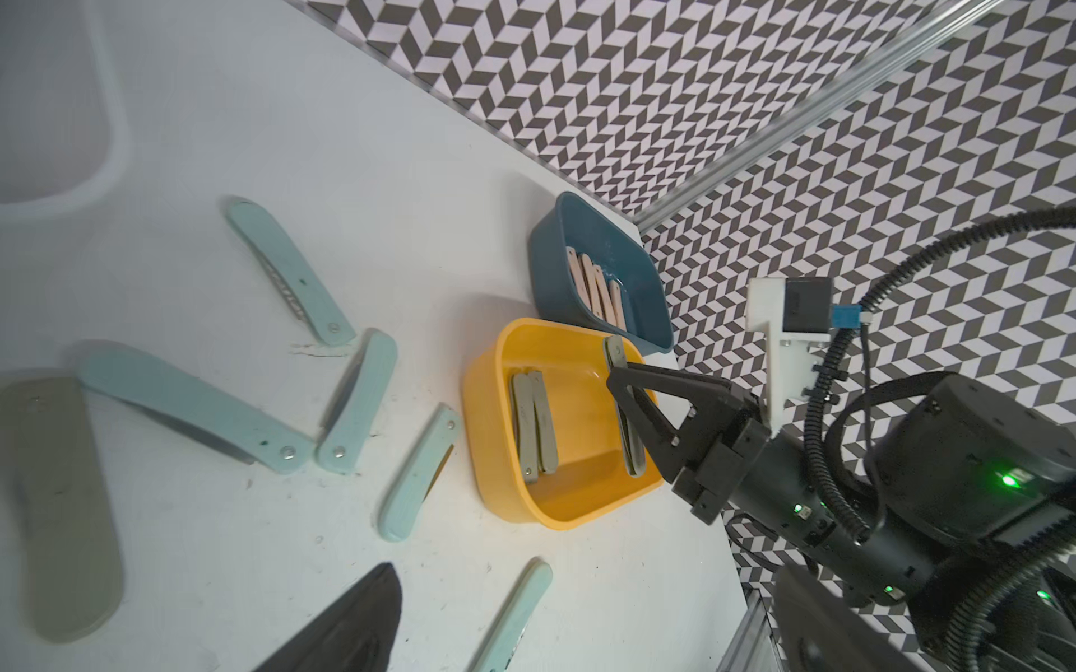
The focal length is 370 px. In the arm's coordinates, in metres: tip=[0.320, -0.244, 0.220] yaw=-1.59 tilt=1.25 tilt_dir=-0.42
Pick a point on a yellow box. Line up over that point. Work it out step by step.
Yellow box: pixel (592, 486)
Where the gripper would land: (288, 604)
Gap right in the image: about 0.246 m
Gap up in the image: about 0.111 m
Image right, in the arm's axes = (cos(yaw), sin(yaw)) = (cos(-1.59), sin(-1.59)) = (-0.019, -1.000)
Image up, in the arm's axes = (-sin(yaw), cos(yaw)) = (1.000, -0.019)
Move = gap right * image right + gap up * image up = 0.246 * (-0.019, -1.000) + 0.111 * (1.000, -0.019) = (0.106, -0.248) m
New position = tip + move = (0.320, -0.244) + (0.106, -0.248) = (0.426, -0.492) m
Length of the move = sqrt(0.106^2 + (-0.248)^2) = 0.270 m
Lined up before moving (within 0.02 m)? 0.270 >= 0.02, so no
